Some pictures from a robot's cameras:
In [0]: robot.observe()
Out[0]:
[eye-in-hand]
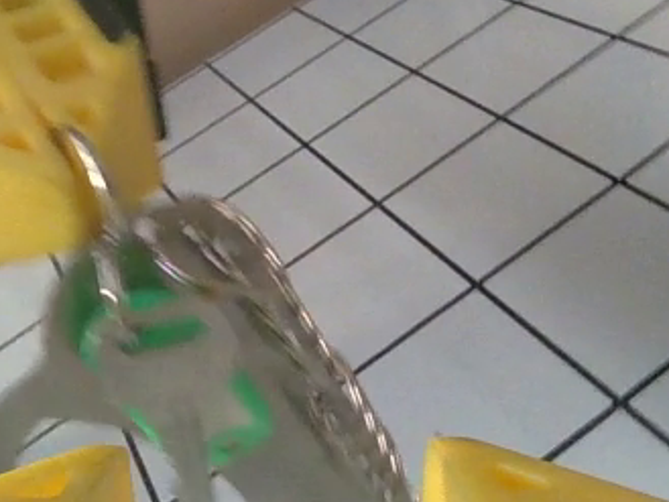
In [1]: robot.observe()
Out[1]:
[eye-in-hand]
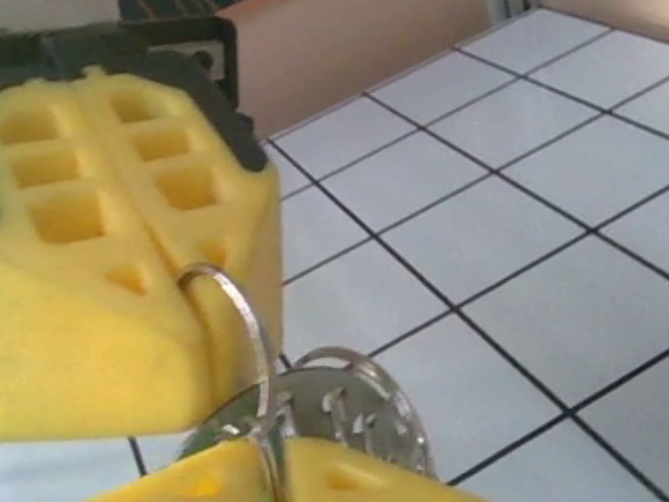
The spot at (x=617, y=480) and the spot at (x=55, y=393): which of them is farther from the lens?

spot at (x=617, y=480)

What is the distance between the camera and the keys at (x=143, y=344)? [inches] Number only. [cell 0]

5.4

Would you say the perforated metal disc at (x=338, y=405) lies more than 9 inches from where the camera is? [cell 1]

no

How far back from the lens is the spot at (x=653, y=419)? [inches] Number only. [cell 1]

15.3

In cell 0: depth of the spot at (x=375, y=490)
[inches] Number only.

6.0

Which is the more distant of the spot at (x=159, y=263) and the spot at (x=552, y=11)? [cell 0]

spot at (x=552, y=11)

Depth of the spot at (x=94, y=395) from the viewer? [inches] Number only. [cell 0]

5.5

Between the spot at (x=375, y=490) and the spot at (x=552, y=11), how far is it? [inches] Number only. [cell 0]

20.4

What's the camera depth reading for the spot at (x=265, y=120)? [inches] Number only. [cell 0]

24.7

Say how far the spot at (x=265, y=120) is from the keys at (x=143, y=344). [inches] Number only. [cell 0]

19.9

